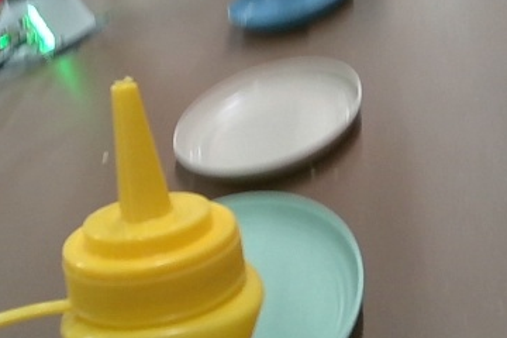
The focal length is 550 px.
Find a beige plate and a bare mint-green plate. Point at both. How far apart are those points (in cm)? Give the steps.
Beige plate: pixel (266, 117), depth: about 56.3 cm
Bare mint-green plate: pixel (309, 279), depth: about 38.2 cm
Offset in the image plane: about 13.2 cm
Depth offset = 56.3 - 38.2 = 18.1 cm
Distance = sqrt(offset in the image plane^2 + depth offset^2) = sqrt(13.2^2 + 18.1^2) = 22.4 cm
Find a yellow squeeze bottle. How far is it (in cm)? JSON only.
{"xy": [158, 321], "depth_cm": 10.2}
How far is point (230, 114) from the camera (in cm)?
59.8
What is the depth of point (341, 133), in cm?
49.6
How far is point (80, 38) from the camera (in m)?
1.11
